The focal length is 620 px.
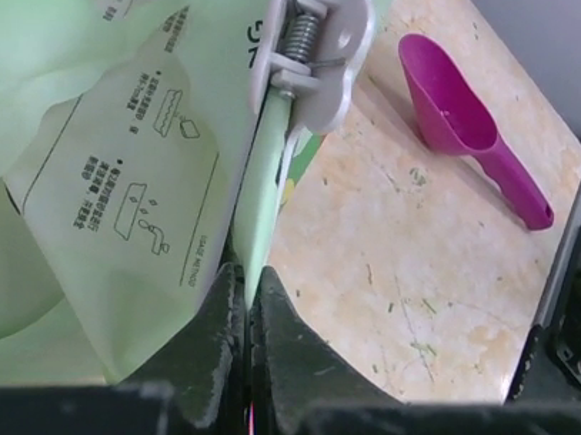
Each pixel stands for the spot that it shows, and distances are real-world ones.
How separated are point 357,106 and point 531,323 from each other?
0.232 metres

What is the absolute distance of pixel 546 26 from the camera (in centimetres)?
77.4

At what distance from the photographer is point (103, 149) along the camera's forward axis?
0.595ft

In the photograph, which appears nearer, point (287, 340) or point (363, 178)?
point (287, 340)

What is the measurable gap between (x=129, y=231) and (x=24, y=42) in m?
0.061

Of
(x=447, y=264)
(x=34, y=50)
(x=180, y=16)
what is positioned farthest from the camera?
(x=447, y=264)

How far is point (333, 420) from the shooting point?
3.3 centimetres

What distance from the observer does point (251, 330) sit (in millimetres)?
105

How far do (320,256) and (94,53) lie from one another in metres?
0.247

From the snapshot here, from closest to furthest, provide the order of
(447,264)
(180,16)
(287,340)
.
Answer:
(287,340)
(180,16)
(447,264)

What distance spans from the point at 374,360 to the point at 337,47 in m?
0.292

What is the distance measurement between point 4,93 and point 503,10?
0.746 meters

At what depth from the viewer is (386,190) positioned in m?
0.476

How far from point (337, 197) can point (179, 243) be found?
0.275m

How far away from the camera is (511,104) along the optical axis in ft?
2.216

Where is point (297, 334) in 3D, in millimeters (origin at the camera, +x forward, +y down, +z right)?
(100, 19, 1)

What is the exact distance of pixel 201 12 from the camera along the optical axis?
0.628ft

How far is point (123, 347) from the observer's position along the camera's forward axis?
15.7 cm

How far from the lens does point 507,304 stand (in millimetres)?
518

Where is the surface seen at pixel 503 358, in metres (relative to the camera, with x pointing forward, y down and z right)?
(0.484, 0.108, 0.161)

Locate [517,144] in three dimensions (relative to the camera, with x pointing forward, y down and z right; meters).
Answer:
(0.647, -0.075, 0.232)

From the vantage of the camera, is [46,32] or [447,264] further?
[447,264]

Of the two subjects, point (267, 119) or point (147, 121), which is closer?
point (267, 119)
